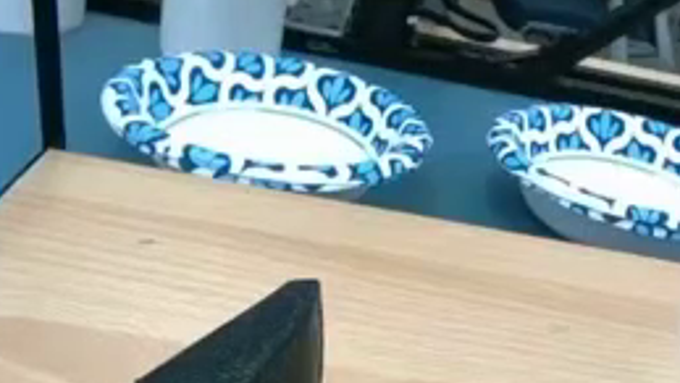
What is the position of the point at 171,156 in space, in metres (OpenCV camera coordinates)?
(-0.083, -0.018, 0.438)

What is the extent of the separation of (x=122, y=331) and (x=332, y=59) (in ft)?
1.657

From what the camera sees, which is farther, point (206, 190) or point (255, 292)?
point (206, 190)

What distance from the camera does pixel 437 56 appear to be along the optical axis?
76.3 centimetres

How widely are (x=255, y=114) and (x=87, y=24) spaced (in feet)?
0.782

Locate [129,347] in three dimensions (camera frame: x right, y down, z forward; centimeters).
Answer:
(-6.9, 5.2, 29.2)

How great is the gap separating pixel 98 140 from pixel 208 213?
0.150 metres

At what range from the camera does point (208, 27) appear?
26.54 inches

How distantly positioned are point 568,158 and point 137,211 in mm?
333

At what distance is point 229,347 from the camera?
0.282 feet

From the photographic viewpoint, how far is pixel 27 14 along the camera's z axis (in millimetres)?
682

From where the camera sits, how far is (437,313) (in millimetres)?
338

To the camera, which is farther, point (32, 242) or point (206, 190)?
point (206, 190)

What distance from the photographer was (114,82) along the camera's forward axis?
50.0 centimetres

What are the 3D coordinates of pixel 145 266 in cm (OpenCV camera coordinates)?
(-7.3, 2.8, 33.6)

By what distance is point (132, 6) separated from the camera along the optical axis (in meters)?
0.799

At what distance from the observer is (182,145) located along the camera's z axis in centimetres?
44.0

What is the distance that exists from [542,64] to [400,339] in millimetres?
517

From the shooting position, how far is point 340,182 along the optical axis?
1.486 feet

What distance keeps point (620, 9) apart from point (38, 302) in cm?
61.8
